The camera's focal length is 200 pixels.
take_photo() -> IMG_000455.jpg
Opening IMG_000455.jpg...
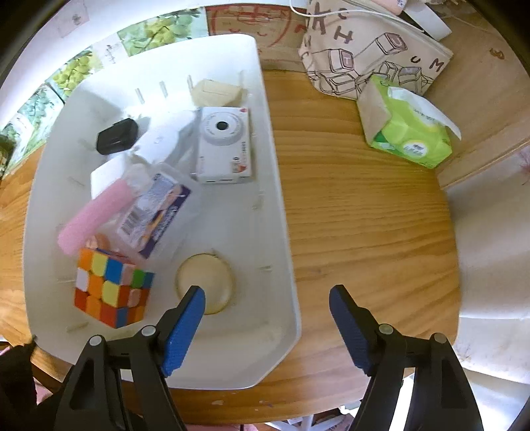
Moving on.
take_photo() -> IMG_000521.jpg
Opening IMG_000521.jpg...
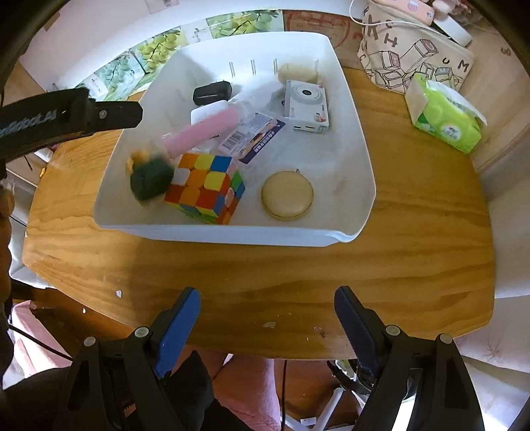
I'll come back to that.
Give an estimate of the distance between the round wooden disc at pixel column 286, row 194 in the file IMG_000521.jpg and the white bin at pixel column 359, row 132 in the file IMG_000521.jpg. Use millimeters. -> 95
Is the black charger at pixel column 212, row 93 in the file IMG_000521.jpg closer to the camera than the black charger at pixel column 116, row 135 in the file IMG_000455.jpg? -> no
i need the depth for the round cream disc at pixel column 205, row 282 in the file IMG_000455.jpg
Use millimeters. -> 165
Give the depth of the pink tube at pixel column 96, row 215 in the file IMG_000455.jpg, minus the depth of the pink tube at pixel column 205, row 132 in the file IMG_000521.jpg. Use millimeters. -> -61
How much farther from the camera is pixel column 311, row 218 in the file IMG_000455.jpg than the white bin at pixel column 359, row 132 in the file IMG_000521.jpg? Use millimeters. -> 67
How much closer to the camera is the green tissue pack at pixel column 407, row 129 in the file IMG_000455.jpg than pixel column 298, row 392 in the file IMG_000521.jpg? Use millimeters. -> 532
